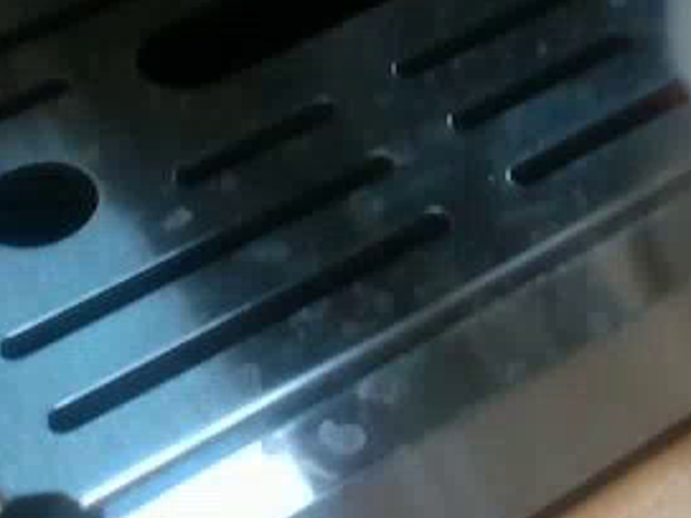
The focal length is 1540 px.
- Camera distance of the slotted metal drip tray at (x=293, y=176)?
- The slotted metal drip tray at (x=293, y=176) sits 23.6 cm from the camera.
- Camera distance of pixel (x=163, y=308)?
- Pixel (x=163, y=308) sits 22.1 cm from the camera.
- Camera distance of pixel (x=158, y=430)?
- Pixel (x=158, y=430) sits 20.6 cm from the camera.
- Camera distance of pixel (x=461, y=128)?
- Pixel (x=461, y=128) sits 24.3 cm from the camera.
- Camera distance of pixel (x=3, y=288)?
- Pixel (x=3, y=288) sits 22.4 cm from the camera.
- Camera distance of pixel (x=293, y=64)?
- Pixel (x=293, y=64) sits 25.4 cm from the camera.
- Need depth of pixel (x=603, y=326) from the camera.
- Pixel (x=603, y=326) sits 21.8 cm from the camera.
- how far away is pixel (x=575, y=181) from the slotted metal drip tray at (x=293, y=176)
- Pixel (x=575, y=181) lies at a distance from the slotted metal drip tray at (x=293, y=176) of about 4.3 cm.
